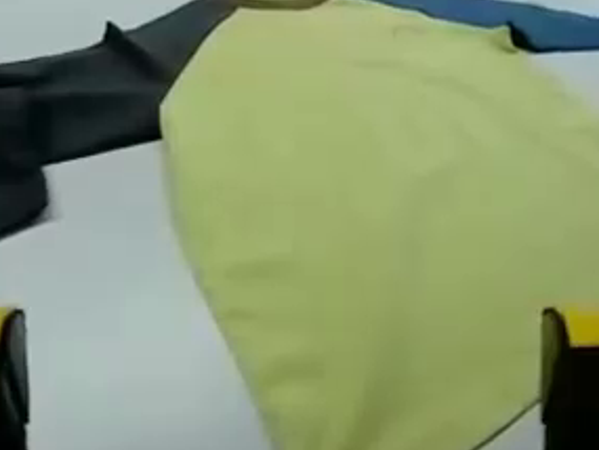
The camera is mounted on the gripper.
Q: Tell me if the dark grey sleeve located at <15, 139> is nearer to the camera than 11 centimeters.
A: no
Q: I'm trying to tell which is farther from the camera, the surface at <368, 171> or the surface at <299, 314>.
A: the surface at <368, 171>
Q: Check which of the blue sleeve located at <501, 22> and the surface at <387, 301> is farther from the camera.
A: the blue sleeve located at <501, 22>
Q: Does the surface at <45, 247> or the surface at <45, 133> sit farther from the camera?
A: the surface at <45, 133>
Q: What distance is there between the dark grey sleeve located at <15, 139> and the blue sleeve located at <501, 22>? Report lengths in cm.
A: around 49.1 centimeters
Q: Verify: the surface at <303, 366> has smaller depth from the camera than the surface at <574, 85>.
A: yes
